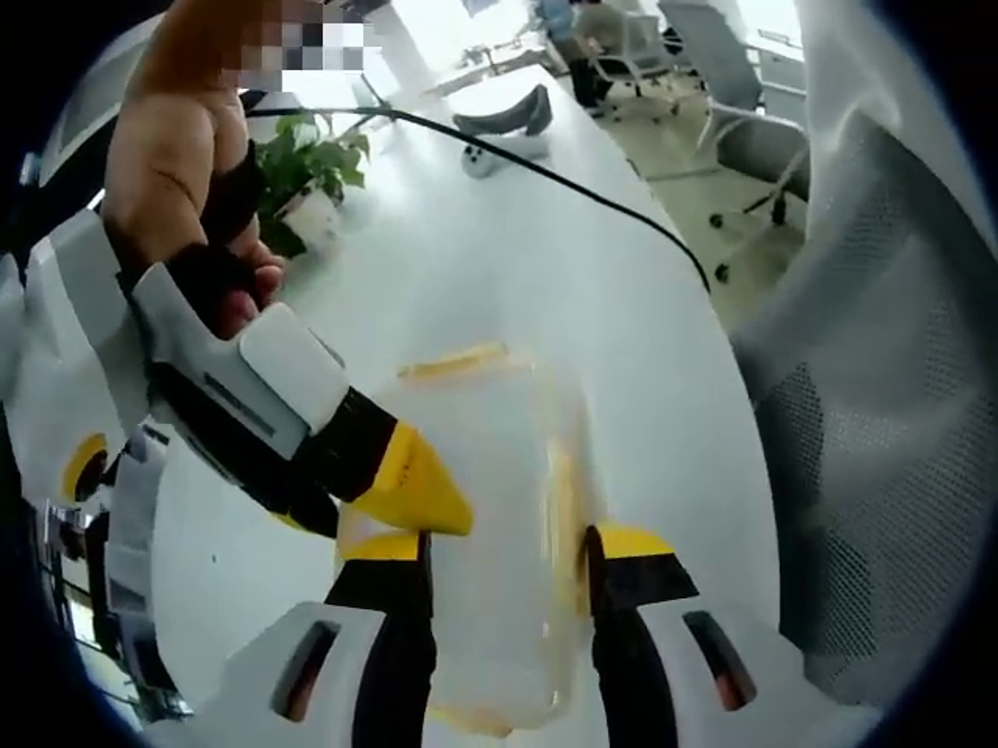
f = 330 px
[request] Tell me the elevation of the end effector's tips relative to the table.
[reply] 72 mm
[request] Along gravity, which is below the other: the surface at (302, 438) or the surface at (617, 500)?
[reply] the surface at (617, 500)
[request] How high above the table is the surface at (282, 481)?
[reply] 114 mm
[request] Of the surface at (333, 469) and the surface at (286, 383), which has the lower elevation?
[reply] the surface at (333, 469)
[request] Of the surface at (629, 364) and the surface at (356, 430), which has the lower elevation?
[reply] the surface at (629, 364)
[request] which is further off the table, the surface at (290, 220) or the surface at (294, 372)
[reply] the surface at (294, 372)
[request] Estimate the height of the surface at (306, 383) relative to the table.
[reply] 156 mm
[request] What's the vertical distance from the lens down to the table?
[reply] 196 mm
